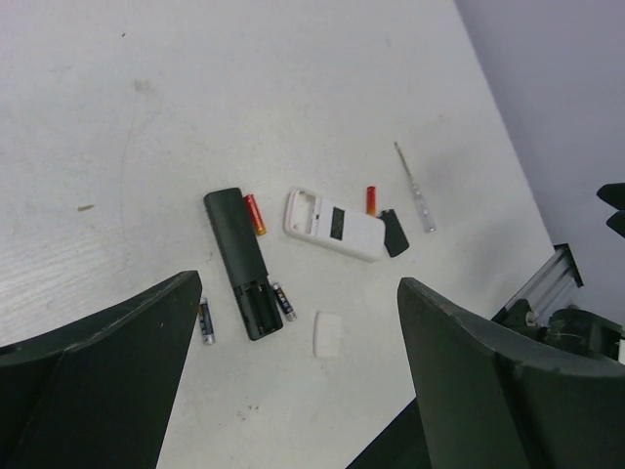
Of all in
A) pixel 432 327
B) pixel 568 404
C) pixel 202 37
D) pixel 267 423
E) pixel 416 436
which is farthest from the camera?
pixel 416 436

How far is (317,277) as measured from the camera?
43.1 cm

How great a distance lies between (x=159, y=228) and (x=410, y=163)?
0.36m

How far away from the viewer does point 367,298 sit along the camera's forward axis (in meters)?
0.46

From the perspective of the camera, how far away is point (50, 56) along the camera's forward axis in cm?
32.4

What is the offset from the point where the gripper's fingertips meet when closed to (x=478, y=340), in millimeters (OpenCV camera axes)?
(42, 6, -64)

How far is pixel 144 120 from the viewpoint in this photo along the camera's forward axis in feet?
1.17

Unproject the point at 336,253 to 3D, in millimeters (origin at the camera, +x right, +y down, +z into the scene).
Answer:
(30, 17, 450)

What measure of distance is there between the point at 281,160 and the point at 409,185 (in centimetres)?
20.5

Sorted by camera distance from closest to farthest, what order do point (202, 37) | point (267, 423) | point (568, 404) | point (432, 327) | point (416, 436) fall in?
point (568, 404), point (432, 327), point (267, 423), point (202, 37), point (416, 436)

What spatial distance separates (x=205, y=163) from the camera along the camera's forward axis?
383 millimetres

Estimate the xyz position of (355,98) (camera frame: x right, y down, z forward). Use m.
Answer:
(0.061, -0.189, 0.516)

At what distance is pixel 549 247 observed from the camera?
2.392 feet

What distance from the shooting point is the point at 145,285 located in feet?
1.09

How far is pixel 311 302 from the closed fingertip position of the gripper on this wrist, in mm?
276

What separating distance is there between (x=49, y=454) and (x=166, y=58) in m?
0.39

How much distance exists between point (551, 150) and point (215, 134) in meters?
0.64

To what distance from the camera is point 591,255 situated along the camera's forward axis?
733mm

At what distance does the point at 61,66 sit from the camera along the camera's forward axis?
1.072 feet

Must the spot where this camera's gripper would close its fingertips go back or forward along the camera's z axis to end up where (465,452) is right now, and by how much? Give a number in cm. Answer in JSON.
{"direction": "back", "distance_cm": 6.4}

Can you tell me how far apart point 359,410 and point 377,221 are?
220 mm

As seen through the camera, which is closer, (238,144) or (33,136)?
(33,136)

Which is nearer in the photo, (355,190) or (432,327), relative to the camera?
(432,327)

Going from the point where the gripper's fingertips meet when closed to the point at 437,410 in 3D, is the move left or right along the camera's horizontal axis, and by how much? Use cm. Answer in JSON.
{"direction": "right", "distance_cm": 3.9}

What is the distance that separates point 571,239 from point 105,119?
81.5 centimetres

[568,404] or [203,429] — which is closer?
[568,404]

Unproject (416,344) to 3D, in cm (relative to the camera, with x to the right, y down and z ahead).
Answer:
(3.5, 3.4, 12.5)
